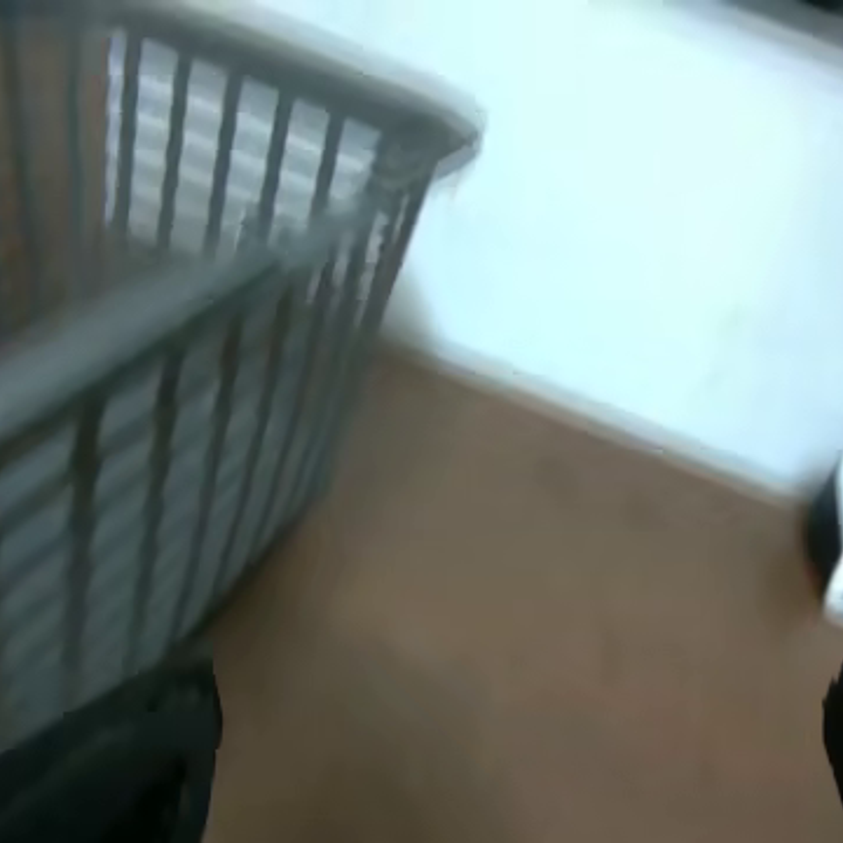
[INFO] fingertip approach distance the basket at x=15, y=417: 6.9 cm
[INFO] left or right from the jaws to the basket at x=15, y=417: left
